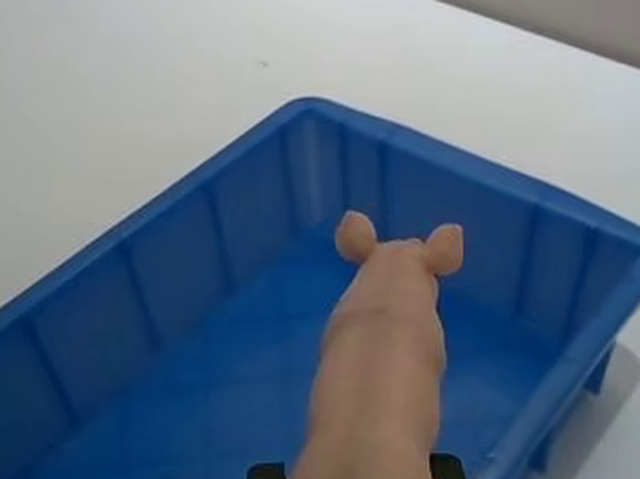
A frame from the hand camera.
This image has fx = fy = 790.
### Where along the depth axis is the spot at pixel <52, 237>, counting from the camera? Tell me briefly.
42 centimeters, roughly.

### Give the depth of the spot at pixel <32, 28> relative to the camera. Tell me briefly.
Roughly 58 centimeters.

### How far back from the lens is the spot at pixel <639, 197>? Tell me briefly.
41 centimeters from the camera.

